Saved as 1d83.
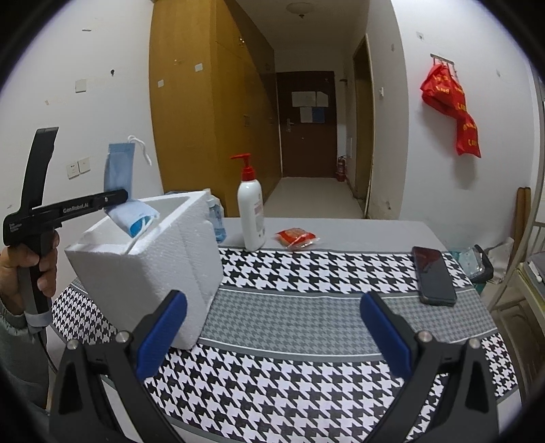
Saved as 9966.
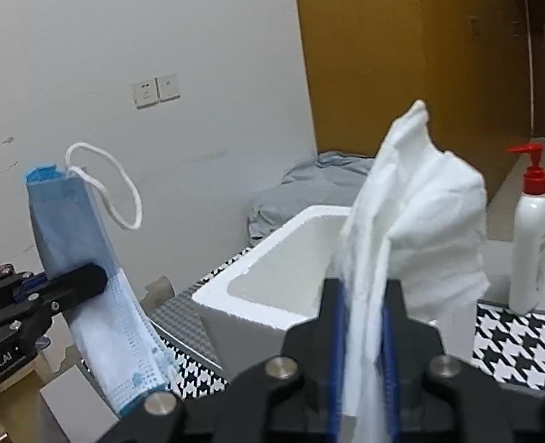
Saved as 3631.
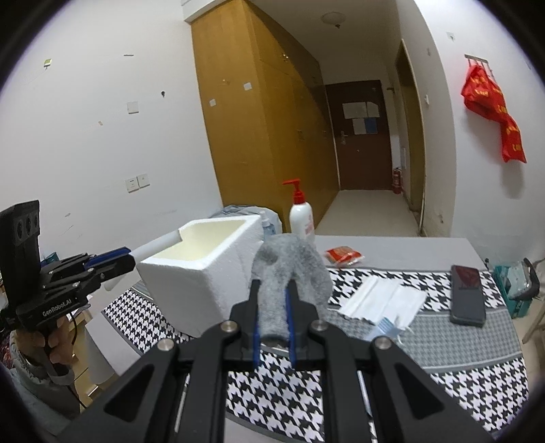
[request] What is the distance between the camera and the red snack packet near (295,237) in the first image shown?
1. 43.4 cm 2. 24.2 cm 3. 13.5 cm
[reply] 1
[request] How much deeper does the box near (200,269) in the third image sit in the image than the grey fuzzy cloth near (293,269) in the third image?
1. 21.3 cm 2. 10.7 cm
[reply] 2
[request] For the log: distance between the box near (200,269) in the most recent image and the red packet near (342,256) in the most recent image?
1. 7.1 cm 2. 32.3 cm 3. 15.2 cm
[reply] 2
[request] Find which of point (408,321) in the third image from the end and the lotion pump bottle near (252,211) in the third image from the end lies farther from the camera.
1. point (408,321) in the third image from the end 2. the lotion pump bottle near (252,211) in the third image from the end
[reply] 2
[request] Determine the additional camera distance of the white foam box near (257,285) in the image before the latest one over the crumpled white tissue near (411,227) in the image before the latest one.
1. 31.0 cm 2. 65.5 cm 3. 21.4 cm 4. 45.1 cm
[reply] 3
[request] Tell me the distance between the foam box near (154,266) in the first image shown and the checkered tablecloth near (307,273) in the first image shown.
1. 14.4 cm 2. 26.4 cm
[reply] 2
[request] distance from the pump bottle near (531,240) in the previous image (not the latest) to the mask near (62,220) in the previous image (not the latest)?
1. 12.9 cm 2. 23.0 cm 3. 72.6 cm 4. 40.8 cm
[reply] 4
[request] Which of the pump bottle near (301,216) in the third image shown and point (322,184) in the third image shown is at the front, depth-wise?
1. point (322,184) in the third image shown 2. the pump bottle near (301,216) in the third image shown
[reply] 2
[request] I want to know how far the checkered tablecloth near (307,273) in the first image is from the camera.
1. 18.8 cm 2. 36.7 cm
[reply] 2
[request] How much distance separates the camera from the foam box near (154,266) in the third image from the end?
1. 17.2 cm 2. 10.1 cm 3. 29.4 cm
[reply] 1
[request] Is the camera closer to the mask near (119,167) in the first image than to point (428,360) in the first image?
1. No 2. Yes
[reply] 1
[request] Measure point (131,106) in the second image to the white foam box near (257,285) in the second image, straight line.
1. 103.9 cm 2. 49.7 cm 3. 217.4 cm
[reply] 1
